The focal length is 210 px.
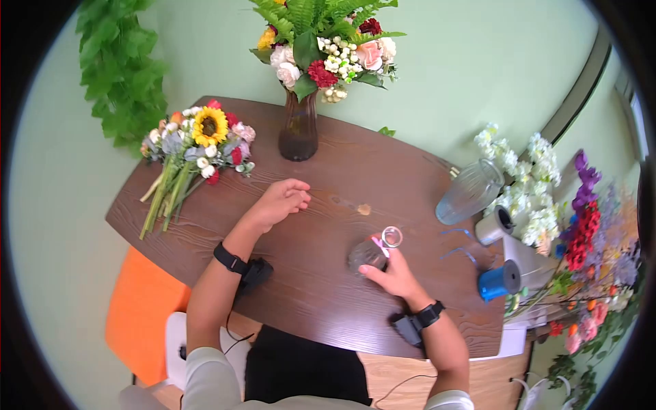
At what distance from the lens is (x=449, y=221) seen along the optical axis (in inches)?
19.06

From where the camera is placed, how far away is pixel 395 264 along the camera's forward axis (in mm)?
347

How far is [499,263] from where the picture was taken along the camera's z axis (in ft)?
1.52

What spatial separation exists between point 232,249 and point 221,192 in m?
0.19

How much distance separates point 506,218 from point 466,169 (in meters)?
0.21

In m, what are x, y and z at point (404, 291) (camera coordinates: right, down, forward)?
(0.125, 0.147, 0.331)

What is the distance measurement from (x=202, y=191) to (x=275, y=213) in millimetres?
237

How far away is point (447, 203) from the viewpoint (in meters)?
0.47

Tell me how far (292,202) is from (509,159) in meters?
0.58

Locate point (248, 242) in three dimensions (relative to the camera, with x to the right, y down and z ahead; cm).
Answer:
(-13.8, 5.8, 32.4)

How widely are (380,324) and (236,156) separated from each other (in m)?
0.47

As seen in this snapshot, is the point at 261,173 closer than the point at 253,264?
No

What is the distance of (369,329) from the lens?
347 millimetres

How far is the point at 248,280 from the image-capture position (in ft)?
1.06

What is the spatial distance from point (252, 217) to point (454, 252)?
45.5 centimetres

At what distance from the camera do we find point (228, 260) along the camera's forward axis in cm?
30.2

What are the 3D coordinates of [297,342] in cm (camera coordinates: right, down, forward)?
(-7.0, 27.2, 35.7)

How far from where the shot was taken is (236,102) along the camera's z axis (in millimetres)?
684

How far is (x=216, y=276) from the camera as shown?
0.898 ft

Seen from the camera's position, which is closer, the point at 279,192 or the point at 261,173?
the point at 279,192
